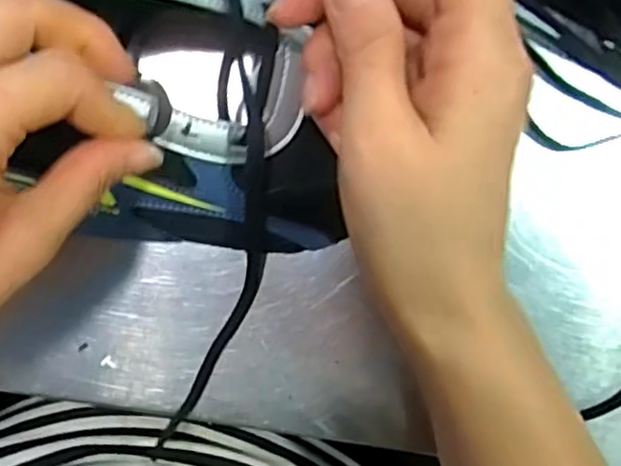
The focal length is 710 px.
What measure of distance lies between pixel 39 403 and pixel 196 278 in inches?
4.42

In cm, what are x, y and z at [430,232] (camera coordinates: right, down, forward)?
(3.5, 0.0, 22.1)

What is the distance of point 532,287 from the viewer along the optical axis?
44.6cm

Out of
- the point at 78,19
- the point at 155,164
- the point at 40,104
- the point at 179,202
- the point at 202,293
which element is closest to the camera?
the point at 40,104

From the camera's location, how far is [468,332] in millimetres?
233

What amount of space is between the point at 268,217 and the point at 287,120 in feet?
0.13

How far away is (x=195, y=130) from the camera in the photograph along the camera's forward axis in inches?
10.46

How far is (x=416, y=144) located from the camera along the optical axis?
0.21 meters

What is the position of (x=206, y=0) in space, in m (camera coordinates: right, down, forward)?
(-0.037, -0.082, 0.253)

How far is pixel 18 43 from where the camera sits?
213mm

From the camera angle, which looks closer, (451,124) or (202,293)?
(451,124)

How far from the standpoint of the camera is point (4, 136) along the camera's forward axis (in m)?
0.19

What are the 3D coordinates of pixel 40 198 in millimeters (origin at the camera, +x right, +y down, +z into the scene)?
(-85, -11, 215)

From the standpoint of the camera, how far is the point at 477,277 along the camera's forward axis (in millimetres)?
231

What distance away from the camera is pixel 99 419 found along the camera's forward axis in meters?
0.36

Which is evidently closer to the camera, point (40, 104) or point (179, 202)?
point (40, 104)

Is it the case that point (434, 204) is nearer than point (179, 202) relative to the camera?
Yes

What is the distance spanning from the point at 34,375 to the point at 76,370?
2.7cm

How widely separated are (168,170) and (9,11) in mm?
84

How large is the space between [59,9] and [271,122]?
90 mm

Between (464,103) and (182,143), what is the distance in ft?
0.35

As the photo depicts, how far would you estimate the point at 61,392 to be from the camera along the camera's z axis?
0.38 meters

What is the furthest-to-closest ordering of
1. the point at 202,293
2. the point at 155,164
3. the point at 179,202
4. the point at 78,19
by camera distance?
the point at 202,293 > the point at 179,202 > the point at 155,164 > the point at 78,19
